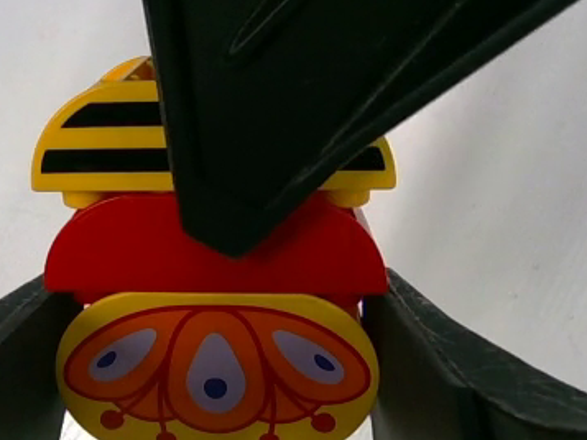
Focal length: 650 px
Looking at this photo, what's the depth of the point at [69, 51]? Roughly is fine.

~14 in

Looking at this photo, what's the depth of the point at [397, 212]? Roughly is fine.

~13 in

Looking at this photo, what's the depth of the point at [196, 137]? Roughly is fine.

~4 in

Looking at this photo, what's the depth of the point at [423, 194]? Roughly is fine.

~13 in

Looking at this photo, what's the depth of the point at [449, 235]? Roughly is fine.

~13 in

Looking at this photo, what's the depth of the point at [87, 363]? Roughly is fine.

~5 in

